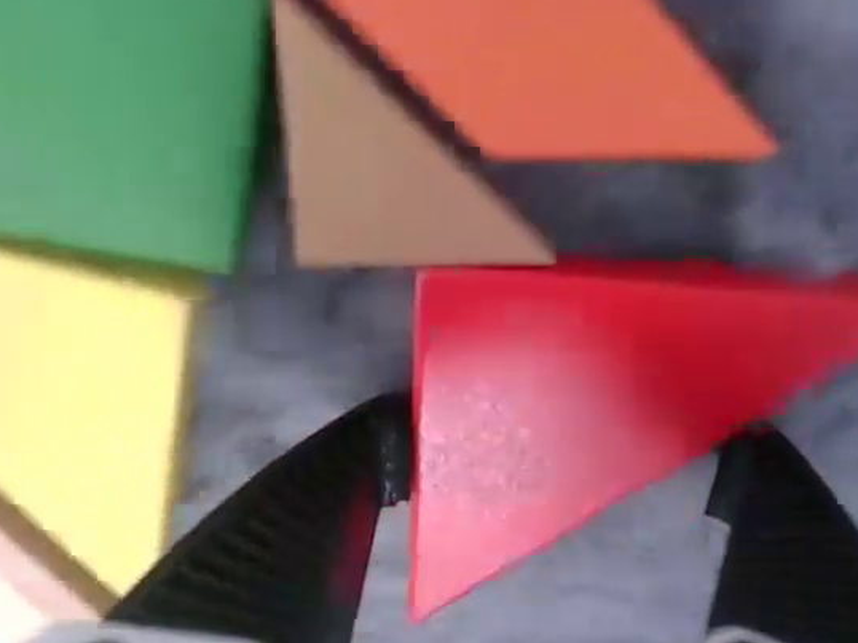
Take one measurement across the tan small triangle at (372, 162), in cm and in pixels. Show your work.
Physical size ~ 2.5 cm
Endpoints: (292, 245), (417, 117)
Apparent size = sqrt((417 - 292)**2 + (245 - 117)**2) = 179 px
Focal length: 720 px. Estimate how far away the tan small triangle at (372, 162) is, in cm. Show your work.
Depth = focal length * physical size / apparent size = 720 * 2.5 / 179 = 10.1 cm
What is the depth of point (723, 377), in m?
0.110
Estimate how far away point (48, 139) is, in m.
0.094
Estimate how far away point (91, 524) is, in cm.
12.8
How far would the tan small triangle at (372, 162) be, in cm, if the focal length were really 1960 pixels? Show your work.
Depth = focal length * physical size / apparent size = 1960 * 2.5 / 179 = 27.4 cm
